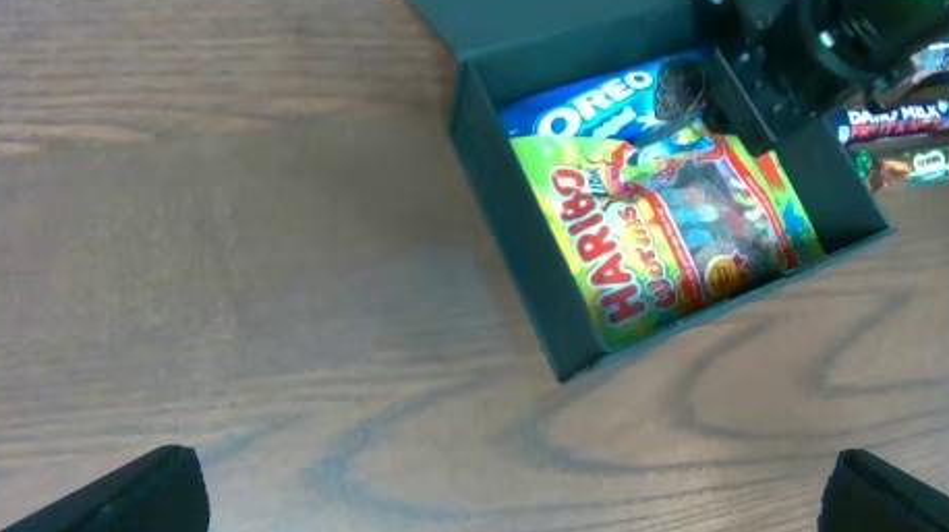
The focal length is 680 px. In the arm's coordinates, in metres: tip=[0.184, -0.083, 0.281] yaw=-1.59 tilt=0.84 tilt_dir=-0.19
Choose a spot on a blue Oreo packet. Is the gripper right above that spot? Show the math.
Blue Oreo packet: at (589, 106)
Going straight down, the gripper lands at: (404, 500)
Gap right in the image ≈ 0.101 m
Gap up in the image ≈ 0.236 m
Image right, in the arm's axes = (cos(yaw), sin(yaw)) = (cos(-1.59), sin(-1.59)) = (-0.019, -1.000)
Image up, in the arm's axes = (-sin(yaw), cos(yaw)) = (1.000, -0.019)
Move = gap right · image right + gap up · image up = 0.101 · (-0.019, -1.000) + 0.236 · (1.000, -0.019) = (0.234, -0.105) m
Goal = tip + move = (0.184, -0.083) + (0.234, -0.105) = (0.418, -0.188) m
Distance to move = √(0.234² + (-0.105)²) = 0.256 m
Lined up (within 0.02 m)? 0.256 ≥ 0.02, so no
